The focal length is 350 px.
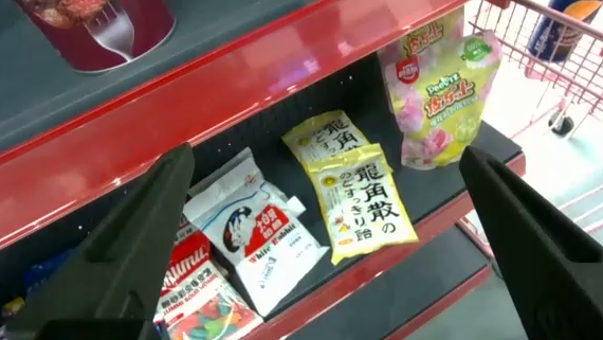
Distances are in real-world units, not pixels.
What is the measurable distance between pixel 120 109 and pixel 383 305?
83.8 cm

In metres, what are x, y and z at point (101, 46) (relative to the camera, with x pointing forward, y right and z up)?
(0.178, -0.103, 0.064)

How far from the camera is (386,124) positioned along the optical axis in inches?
26.60

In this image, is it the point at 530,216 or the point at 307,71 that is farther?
the point at 307,71

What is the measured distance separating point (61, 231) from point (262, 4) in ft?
1.881

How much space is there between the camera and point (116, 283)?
73 millimetres

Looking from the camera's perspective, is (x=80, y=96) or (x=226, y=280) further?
(x=226, y=280)

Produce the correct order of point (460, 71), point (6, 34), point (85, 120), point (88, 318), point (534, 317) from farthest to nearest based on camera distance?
point (460, 71)
point (6, 34)
point (85, 120)
point (534, 317)
point (88, 318)

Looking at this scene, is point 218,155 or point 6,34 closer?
point 6,34

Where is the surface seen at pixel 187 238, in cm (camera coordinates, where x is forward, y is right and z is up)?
(56.5, -18.6, -11.3)

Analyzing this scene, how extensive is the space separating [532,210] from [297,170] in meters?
0.558

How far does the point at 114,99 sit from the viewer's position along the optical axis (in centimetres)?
17.6

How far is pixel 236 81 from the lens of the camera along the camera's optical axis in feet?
0.626

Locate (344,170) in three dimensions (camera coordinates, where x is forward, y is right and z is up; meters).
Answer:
(0.606, 0.075, -0.001)

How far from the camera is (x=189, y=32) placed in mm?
191

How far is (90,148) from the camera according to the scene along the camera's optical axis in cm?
17.7

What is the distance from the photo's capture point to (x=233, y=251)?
1.738 feet

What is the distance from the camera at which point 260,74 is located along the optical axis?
194 millimetres

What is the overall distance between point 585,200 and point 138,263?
1.345m

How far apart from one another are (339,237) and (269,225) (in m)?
0.110

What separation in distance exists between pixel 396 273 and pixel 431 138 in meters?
0.481

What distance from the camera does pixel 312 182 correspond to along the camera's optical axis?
0.609 meters

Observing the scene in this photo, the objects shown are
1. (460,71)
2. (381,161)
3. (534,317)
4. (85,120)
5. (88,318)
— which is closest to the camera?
(88,318)
